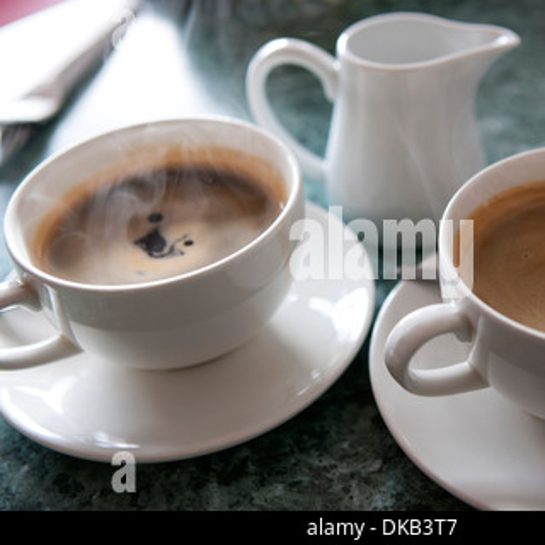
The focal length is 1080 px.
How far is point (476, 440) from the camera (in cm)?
30.4
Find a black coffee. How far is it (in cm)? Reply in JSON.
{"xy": [155, 225], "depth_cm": 36.2}
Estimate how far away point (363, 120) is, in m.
0.37
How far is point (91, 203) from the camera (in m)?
0.36
